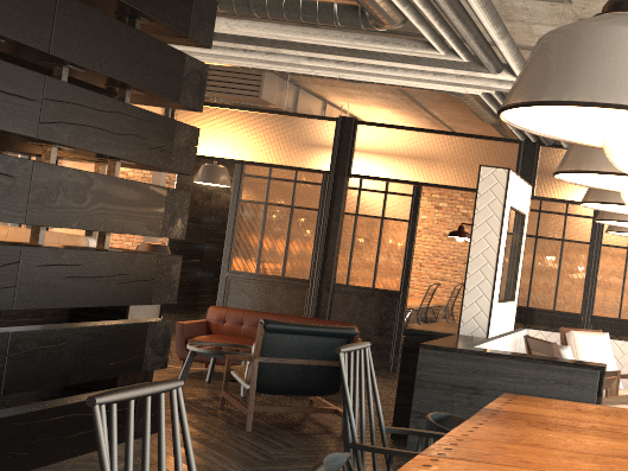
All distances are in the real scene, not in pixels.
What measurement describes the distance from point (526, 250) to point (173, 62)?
20.4 feet

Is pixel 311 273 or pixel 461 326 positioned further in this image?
pixel 311 273

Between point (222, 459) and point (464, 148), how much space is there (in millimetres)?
5147

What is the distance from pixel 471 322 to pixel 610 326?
4.17 meters

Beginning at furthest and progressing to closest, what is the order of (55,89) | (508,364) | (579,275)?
(579,275) → (508,364) → (55,89)

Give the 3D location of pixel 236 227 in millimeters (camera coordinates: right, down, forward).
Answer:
(-831, -94, 12464)

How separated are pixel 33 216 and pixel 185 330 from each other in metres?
5.17

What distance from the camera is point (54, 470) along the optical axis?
5593mm

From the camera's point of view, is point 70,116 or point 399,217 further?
point 399,217

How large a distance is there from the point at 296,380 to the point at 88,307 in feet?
7.45

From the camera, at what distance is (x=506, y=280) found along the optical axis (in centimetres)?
790

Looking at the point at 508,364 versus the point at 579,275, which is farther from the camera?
the point at 579,275

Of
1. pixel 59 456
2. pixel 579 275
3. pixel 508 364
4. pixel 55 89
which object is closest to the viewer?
pixel 55 89

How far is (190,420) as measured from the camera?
25.2 feet

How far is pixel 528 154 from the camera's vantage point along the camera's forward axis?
10328 millimetres

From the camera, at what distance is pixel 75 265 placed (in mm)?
5443

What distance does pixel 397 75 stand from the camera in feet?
25.0

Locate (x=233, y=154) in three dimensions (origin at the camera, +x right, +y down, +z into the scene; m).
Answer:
(-0.79, -0.86, 11.38)

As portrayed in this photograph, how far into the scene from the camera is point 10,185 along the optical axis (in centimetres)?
491

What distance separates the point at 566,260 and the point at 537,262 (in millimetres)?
348

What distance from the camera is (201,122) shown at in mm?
11508

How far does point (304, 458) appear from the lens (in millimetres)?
6610

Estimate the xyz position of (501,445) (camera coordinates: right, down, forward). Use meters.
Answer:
(0.59, 0.69, 3.19)
